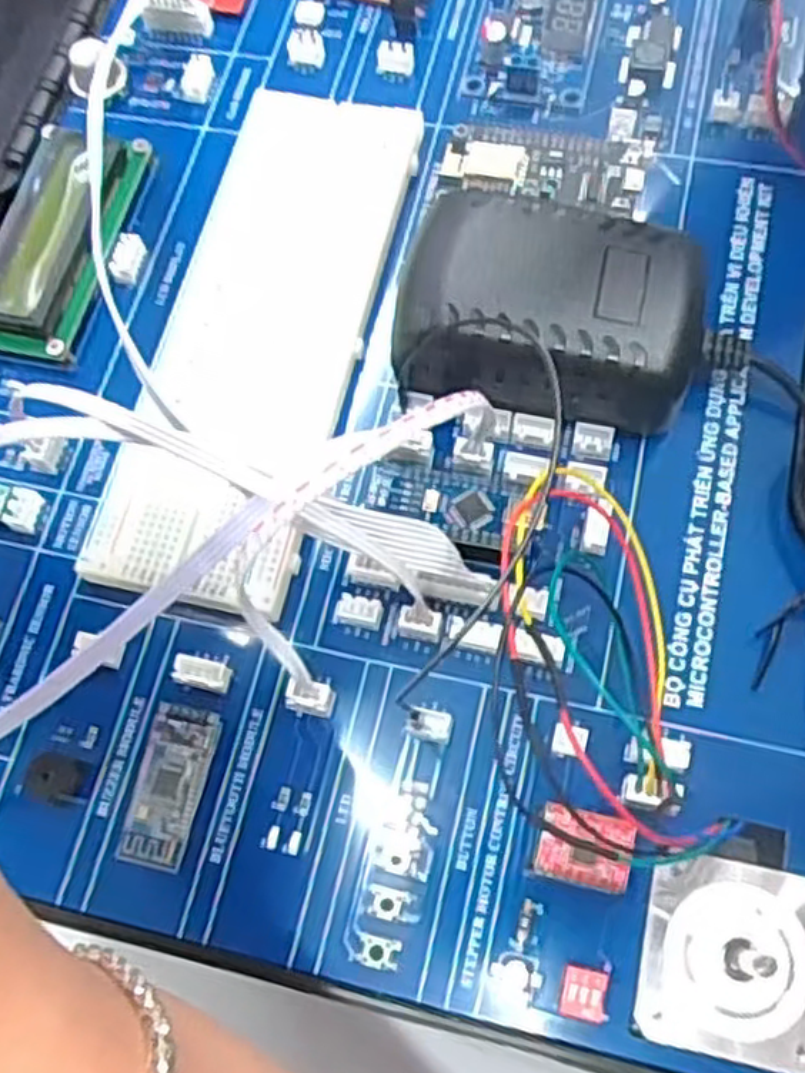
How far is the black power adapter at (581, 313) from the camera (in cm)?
25.8
